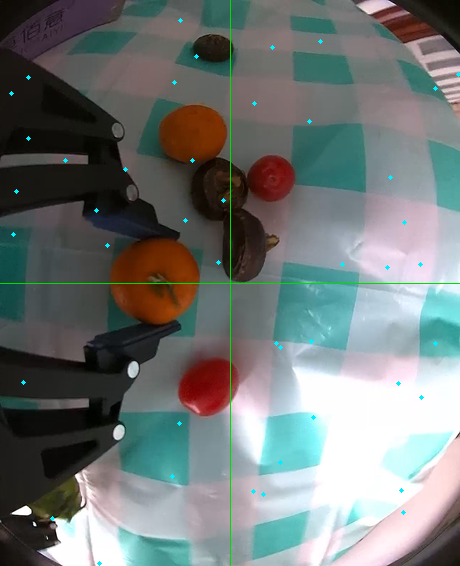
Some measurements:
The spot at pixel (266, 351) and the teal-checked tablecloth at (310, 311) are 4 centimeters apart.
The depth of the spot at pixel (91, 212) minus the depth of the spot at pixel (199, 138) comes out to -4 centimeters.
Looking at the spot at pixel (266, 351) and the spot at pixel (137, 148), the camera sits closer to the spot at pixel (137, 148).
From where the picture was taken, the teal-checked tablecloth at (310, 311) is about 13 centimeters away.
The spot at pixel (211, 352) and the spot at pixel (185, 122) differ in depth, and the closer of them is the spot at pixel (185, 122).
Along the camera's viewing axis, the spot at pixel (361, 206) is 11 centimeters out.
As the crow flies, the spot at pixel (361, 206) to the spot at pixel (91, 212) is 15 centimeters.
